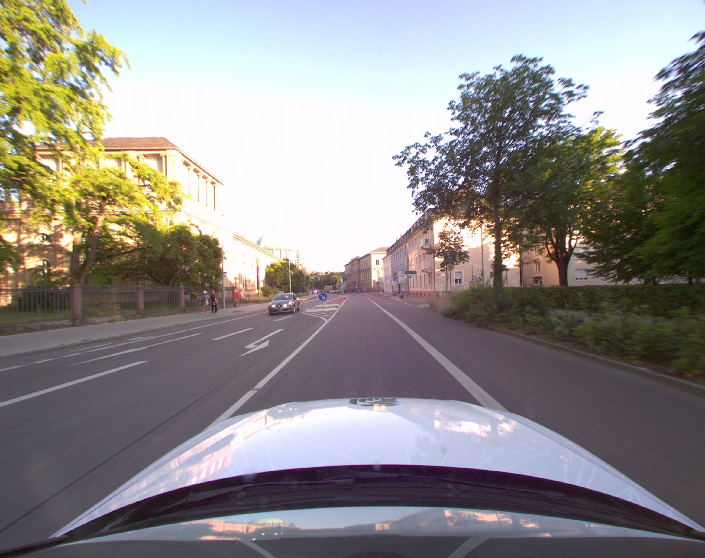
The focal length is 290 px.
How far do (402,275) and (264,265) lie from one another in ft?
104

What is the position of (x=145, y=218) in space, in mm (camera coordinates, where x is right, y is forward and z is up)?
(-13680, 20459, 3900)

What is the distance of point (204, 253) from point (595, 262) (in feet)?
94.0

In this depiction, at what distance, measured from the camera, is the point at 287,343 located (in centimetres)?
850

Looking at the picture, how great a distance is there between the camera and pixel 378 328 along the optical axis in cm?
1142

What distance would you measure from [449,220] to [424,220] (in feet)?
5.05

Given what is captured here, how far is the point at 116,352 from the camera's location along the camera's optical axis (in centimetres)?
898

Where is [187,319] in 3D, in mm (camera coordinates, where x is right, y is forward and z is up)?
(-10099, 18676, -2506)

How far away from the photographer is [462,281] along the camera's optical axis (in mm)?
40240

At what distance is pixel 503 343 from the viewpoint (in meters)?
7.83

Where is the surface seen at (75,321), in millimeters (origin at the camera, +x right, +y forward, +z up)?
(-13462, 15111, -2076)

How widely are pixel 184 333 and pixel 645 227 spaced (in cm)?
2289

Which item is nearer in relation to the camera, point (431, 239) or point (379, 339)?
point (379, 339)

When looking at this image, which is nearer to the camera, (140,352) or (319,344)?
(319,344)

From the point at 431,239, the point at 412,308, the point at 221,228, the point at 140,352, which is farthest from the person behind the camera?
the point at 431,239

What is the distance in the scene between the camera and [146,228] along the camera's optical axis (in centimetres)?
1867

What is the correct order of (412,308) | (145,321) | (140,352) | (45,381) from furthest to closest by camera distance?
1. (412,308)
2. (145,321)
3. (140,352)
4. (45,381)

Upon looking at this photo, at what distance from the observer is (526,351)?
680 centimetres

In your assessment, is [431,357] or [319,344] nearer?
[431,357]

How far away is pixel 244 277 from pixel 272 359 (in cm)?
4686

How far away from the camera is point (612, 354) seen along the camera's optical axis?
5.83 meters

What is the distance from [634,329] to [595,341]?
77 cm

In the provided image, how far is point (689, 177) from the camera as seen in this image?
4.75 meters
